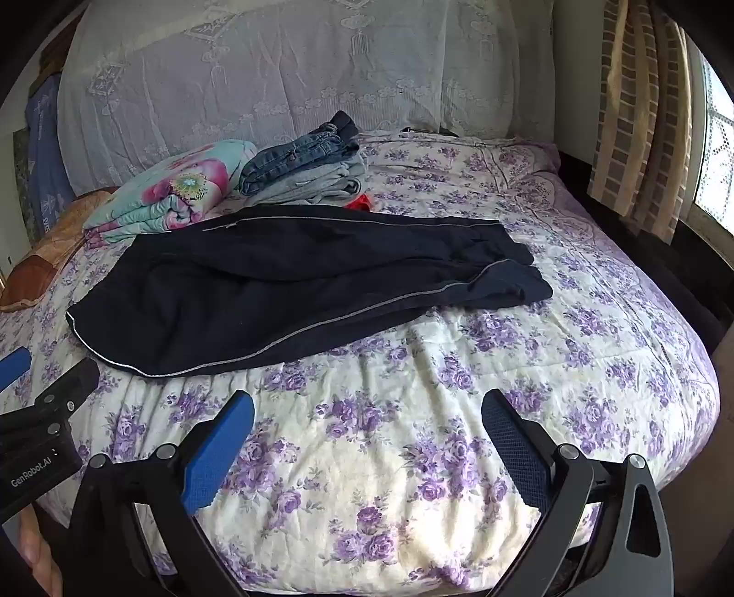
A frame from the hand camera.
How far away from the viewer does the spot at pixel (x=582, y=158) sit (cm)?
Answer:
Around 64.0 cm
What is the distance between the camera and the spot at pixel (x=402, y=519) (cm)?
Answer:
Around 15.5 cm
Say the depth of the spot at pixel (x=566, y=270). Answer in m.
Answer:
Around 0.400 m
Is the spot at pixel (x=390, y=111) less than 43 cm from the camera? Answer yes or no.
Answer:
No
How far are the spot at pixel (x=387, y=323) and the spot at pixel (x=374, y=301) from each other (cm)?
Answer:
Around 3.9 cm
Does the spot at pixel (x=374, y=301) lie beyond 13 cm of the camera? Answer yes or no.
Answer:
Yes
